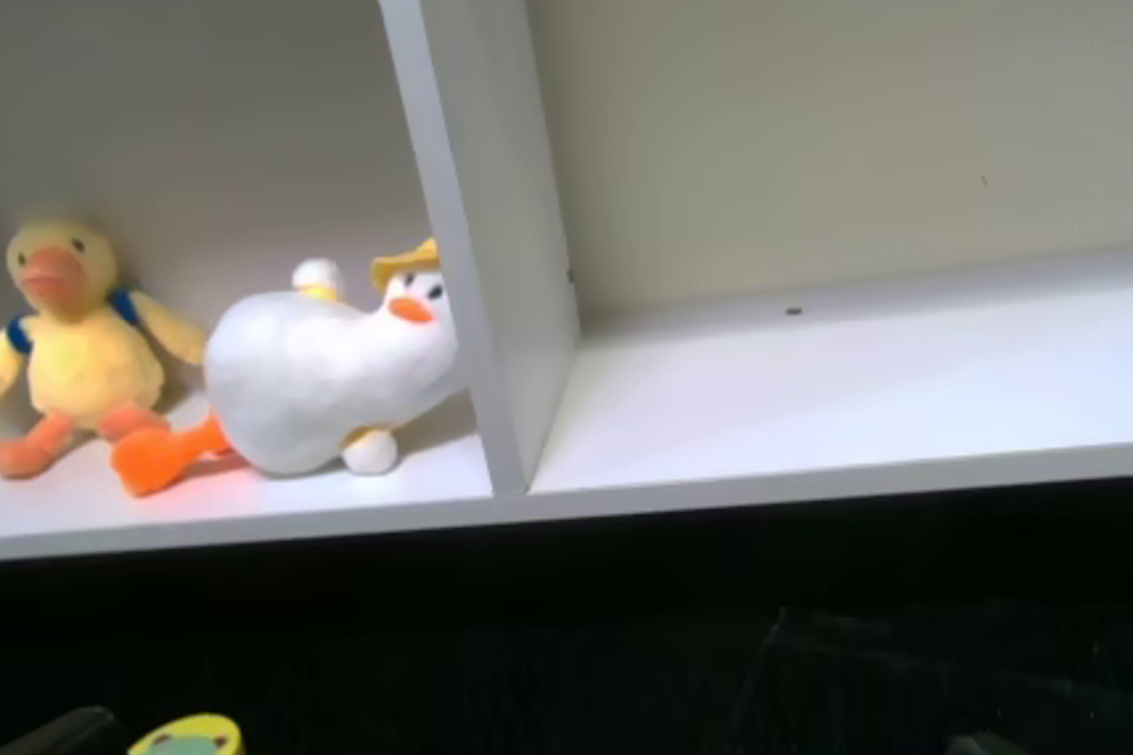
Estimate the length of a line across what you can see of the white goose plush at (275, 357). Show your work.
Physical size ≈ 7.4 cm
Opposite edges: (265, 295), (296, 473)
Size in pixels = sqrt((296 - 265)^2 + (473 - 295)^2) = 181 px
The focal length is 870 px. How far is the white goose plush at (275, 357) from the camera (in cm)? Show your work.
Depth = focal length * physical size / size in pixels = 870 * 7.4 / 181 = 35.6 cm
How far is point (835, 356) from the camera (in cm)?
38.7
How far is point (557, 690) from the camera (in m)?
0.35
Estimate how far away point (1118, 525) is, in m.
0.38
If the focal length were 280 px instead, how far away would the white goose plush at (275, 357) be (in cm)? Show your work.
Depth = focal length * physical size / size in pixels = 280 * 7.4 / 181 = 11.4 cm
